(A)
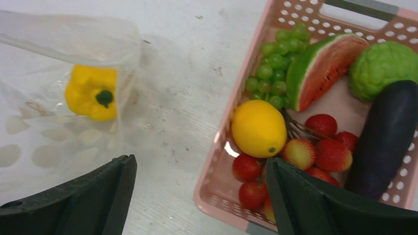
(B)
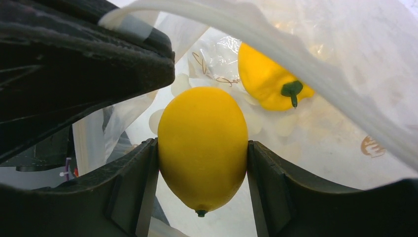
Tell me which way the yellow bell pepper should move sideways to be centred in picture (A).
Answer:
right
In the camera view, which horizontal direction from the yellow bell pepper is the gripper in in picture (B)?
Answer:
left
